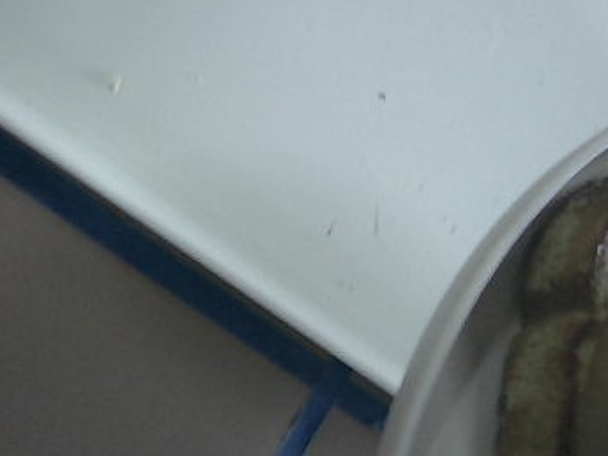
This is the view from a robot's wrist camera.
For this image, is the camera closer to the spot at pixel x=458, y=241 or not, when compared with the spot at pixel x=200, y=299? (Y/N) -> N
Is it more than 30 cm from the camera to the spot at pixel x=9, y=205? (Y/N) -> N
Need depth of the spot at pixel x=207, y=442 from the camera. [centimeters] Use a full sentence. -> Looking through the camera, the spot at pixel x=207, y=442 is about 26.1 cm away.
